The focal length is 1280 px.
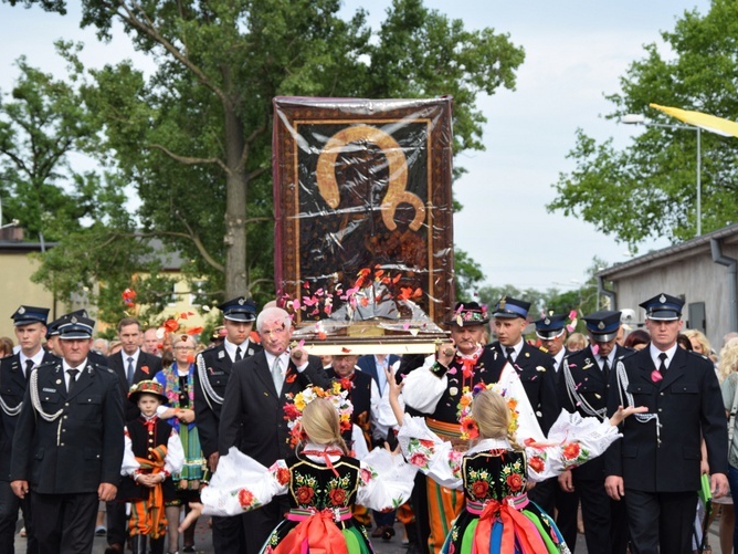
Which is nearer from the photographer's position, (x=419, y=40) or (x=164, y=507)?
(x=164, y=507)

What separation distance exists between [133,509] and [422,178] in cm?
490

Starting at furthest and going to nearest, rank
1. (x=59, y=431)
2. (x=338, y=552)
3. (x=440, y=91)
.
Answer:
1. (x=440, y=91)
2. (x=59, y=431)
3. (x=338, y=552)

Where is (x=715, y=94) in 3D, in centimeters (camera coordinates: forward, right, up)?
(4770, 1288, 678)

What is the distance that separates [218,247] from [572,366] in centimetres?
2390

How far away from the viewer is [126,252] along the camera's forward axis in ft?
106

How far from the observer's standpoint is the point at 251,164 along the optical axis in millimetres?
32247

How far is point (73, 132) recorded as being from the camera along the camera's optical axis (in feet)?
194

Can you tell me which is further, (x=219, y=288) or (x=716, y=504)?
(x=219, y=288)

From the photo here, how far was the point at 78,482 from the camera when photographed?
9022 mm

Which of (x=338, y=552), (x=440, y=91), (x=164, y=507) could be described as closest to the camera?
(x=338, y=552)

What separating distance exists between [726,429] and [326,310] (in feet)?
18.5

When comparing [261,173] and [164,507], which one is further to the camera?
[261,173]

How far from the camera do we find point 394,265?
45.9ft

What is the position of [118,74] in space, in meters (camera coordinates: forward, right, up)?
(29.60, -5.78, 4.67)

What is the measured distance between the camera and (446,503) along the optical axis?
371 inches

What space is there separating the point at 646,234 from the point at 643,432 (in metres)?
41.8

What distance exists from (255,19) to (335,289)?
1523 cm

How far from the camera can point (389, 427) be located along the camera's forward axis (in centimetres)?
1321

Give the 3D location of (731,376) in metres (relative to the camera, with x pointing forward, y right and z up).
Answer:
(9.90, 2.80, -0.77)

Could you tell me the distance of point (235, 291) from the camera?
3009cm

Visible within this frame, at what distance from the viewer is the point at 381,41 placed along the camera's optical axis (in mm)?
30532

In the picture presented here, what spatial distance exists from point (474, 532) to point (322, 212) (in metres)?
6.92
